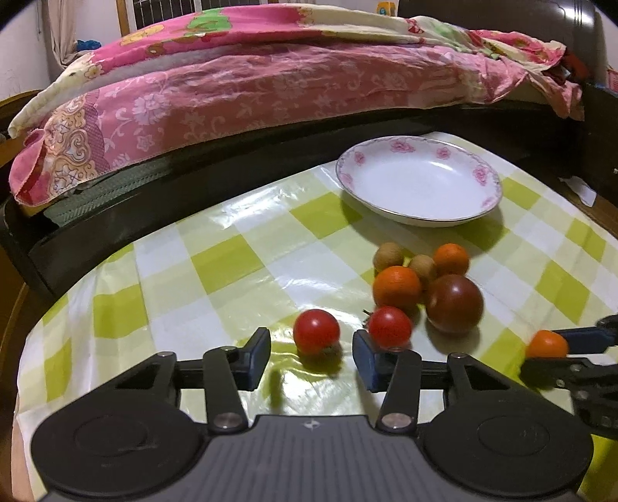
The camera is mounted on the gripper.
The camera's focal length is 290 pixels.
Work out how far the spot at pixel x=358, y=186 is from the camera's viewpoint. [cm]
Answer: About 29.7cm.
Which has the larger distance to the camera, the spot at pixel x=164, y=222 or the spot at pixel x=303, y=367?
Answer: The spot at pixel x=164, y=222.
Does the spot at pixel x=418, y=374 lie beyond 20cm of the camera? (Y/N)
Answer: N.
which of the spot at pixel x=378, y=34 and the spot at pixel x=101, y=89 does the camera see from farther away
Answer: The spot at pixel x=378, y=34.
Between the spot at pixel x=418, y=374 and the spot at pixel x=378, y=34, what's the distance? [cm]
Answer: About 46.5cm.
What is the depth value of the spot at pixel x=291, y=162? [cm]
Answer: About 33.6cm.
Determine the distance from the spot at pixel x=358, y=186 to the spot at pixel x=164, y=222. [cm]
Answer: About 22.4cm.
